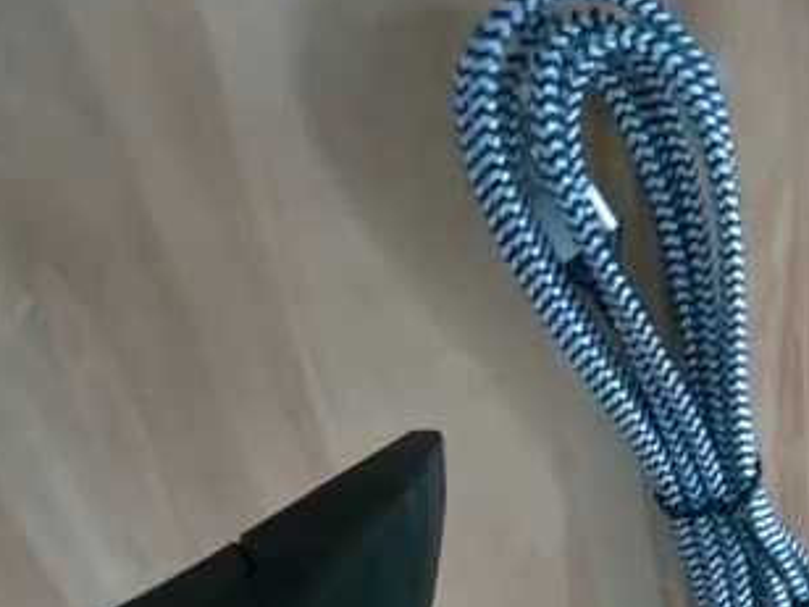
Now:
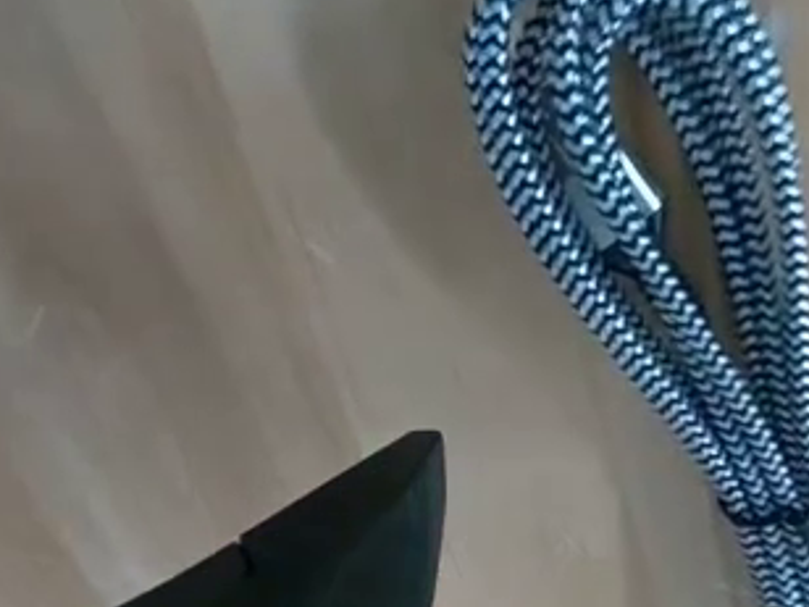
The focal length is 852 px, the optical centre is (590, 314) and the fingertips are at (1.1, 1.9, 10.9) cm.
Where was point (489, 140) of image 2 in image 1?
[473, 158]
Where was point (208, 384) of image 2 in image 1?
[185, 378]
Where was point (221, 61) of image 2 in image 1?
[225, 76]
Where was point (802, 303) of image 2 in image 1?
[738, 315]
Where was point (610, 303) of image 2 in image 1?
[571, 309]
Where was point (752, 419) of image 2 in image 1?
[691, 418]
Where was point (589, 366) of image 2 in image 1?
[544, 365]
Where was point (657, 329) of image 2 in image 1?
[610, 335]
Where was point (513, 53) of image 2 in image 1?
[498, 84]
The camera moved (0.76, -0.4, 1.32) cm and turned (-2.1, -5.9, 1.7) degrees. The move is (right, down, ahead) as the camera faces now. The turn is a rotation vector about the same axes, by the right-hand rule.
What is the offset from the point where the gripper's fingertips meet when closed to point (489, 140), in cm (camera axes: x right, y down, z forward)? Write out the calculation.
In image 1: (473, 158)
Lens distortion: small
With the camera's turn undone = (473, 158) rotated by (2.1, 5.9, -1.7) degrees = (556, 129)
Parallax in x = 556 - 489 = 67 px
Pixels from centre = 556 - 590 = -34 px
Depth = (focal length * move right - pixels from centre * move ahead) / parallax = (852 * 0.76 - (-34) * 1.32) / 67 = (647.52 - (-44.88)) / 67 = 692.4 / 67 = 10.3 cm
Right of the camera = (x - centre x) * depth / focal length = (489 - 590) * 10.3 / 852 = -1.2 cm
Down from the camera = (y - centre y) * depth / focal length = (140 - 314) * 10.3 / 852 = -2.1 cm
Offset = (right, down, depth) - fingertips = (-1.2, -2.1, 10.3) - (1.1, 1.9, 10.9) = (-2.3, -4.0, -0.6) cm
Would closing now pinch that exact spot? no
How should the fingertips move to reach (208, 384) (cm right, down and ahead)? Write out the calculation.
In image 1: (185, 378)
Lens distortion: small
With the camera's turn undone = (185, 378) rotated by (2.1, 5.9, -1.7) degrees = (290, 355)
Parallax in x = 290 - 208 = 82 px
Pixels from centre = 290 - 590 = -300 px
Depth = (focal length * move right - pixels from centre * move ahead) / parallax = (852 * 0.76 - (-300) * 1.32) / 82 = (647.52 - (-396)) / 82 = 1043.52 / 82 = 12.7 cm
Right of the camera = (x - centre x) * depth / focal length = (208 - 590) * 12.7 / 852 = -5.7 cm
Down from the camera = (y - centre y) * depth / focal length = (384 - 314) * 12.7 / 852 = 1.0 cm
Offset = (right, down, depth) - fingertips = (-5.7, 1.0, 12.7) - (1.1, 1.9, 10.9) = (-6.8, -0.9, 1.8) cm
Would closing now pinch that exact spot? no
